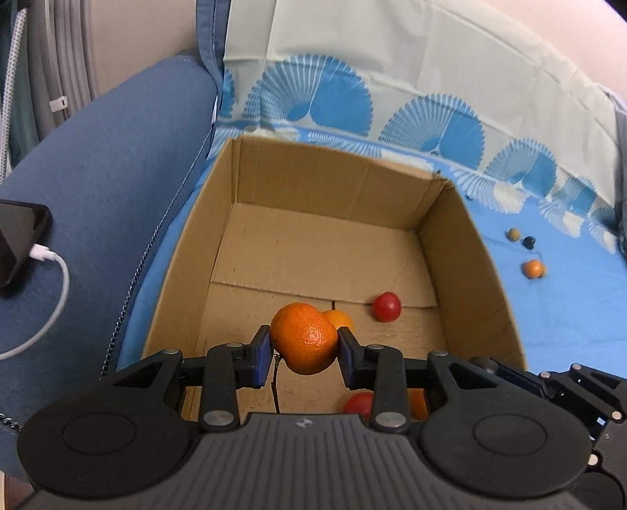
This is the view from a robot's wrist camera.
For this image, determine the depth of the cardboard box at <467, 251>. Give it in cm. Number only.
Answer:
29.5
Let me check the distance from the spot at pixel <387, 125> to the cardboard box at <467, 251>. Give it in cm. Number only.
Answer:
38.6
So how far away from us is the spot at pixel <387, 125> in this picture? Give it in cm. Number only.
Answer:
56.9
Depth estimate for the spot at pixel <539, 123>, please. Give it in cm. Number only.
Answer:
53.5
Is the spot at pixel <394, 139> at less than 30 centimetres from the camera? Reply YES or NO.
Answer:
NO
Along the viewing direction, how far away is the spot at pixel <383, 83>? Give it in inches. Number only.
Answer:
20.2
